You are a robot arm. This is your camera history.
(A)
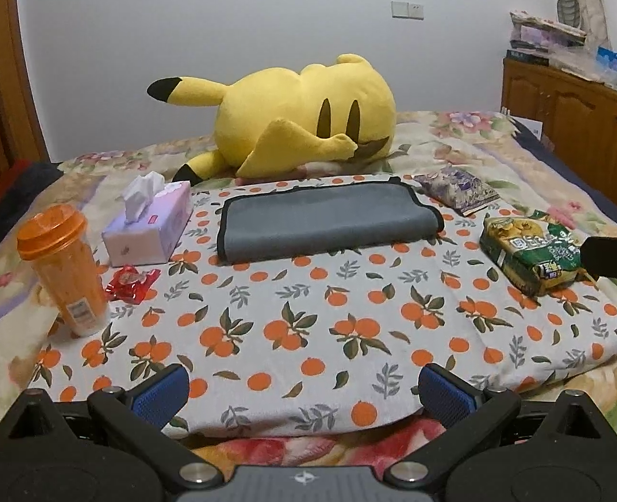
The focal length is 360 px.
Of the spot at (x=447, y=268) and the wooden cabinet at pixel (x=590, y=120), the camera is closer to the spot at (x=447, y=268).
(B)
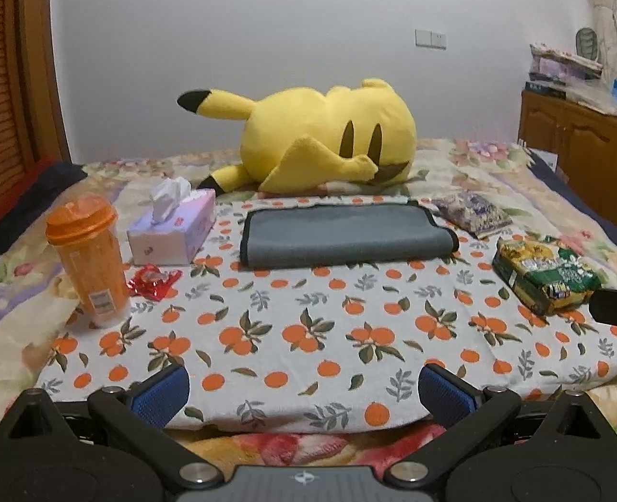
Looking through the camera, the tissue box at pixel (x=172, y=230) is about 0.450 m away.
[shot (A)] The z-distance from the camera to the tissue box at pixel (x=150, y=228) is 0.426 m.
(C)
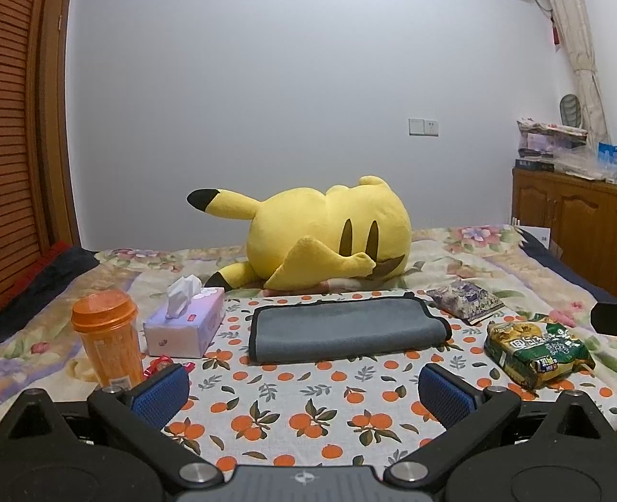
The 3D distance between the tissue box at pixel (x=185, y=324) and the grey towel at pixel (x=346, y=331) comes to 0.237 m.
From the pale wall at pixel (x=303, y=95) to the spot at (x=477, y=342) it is 1.574 m.
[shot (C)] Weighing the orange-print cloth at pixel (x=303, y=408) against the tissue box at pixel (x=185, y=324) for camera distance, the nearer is the orange-print cloth.
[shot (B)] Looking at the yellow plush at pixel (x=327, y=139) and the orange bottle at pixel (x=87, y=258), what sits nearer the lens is the orange bottle.
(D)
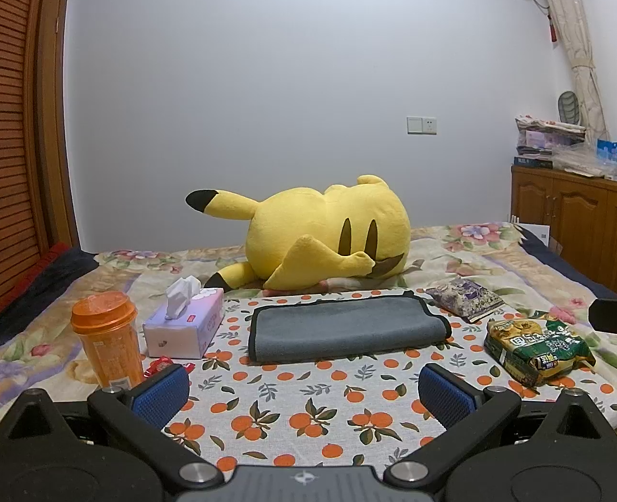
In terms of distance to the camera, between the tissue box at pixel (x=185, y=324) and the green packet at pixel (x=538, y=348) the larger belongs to the tissue box.
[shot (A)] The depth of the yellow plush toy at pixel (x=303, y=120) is 0.681 m.
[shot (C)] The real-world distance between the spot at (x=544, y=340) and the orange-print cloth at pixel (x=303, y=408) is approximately 0.353 m.
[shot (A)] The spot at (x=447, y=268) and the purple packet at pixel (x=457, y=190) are 0.191 m apart.
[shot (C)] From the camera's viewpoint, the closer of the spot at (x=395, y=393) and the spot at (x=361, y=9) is the spot at (x=395, y=393).
